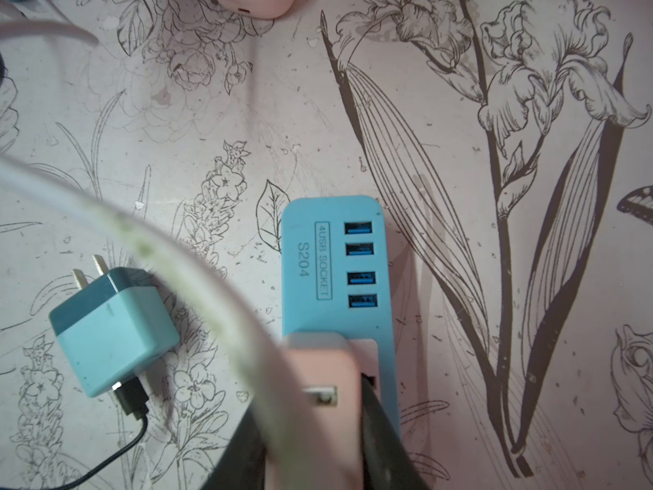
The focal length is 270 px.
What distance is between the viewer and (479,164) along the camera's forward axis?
6.58 inches

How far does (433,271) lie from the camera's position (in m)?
0.157

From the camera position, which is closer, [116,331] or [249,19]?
[116,331]

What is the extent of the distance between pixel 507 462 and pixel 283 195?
0.567 ft

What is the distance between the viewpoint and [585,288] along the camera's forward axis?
0.156 metres

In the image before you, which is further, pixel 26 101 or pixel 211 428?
pixel 26 101

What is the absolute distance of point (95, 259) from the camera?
15.0 cm

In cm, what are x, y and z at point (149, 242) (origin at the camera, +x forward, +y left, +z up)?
(15.7, 10.4, 0.1)

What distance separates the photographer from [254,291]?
155 mm

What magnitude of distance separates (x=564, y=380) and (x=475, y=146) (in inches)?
4.96

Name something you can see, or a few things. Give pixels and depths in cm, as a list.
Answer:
- blue USB power strip (329,262): 12.6 cm
- pink charger plug (319,381): 7.6 cm

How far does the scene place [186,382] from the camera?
0.482 feet

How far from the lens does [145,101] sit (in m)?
0.174

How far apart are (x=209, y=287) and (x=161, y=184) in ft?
0.225

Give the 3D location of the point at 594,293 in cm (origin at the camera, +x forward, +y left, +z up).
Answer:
(15.6, -14.3, -2.4)

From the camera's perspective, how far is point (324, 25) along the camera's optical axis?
183 mm

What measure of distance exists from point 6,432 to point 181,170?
6.41 inches

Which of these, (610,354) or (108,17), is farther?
(108,17)
